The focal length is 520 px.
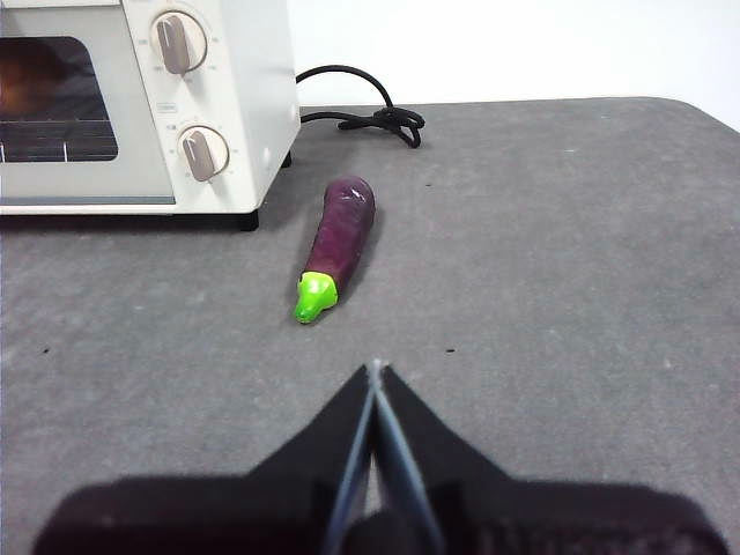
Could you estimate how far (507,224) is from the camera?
0.448 m

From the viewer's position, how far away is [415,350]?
31.8cm

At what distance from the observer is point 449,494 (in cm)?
6.4

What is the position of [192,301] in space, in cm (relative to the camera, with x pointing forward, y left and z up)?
(36.5, 13.1, -1.8)

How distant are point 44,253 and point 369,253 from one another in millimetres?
262

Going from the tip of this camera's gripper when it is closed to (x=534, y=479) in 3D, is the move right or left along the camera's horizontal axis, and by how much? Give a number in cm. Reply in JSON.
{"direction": "right", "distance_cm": 7.2}

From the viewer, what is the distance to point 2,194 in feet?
1.366

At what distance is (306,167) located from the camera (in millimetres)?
567

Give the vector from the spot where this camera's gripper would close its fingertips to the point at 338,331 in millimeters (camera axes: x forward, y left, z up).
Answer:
(201, 26, -10)

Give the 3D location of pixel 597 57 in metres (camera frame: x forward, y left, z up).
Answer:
(0.720, -0.299, 0.301)

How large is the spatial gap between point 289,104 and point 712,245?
39.7cm

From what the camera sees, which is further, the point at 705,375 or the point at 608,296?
the point at 608,296

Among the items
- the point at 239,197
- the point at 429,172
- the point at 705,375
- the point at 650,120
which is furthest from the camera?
the point at 650,120

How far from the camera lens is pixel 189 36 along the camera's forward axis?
0.342 meters

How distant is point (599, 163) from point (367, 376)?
0.520 m

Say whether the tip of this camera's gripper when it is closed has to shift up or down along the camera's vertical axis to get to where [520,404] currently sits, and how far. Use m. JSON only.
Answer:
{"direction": "down", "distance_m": 0.043}

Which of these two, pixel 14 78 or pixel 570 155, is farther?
pixel 570 155

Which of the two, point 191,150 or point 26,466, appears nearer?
point 26,466

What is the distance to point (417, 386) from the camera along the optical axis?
293 millimetres

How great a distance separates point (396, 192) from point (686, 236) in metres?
0.253

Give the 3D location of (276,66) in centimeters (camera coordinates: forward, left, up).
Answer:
(47.2, 9.3, 18.9)

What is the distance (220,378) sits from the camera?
301 millimetres

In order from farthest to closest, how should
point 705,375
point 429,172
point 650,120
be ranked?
point 650,120
point 429,172
point 705,375

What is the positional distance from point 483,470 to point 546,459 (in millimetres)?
189

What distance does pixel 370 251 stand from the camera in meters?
0.417

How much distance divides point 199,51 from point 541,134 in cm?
42.9

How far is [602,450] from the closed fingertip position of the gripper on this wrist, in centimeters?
17.4
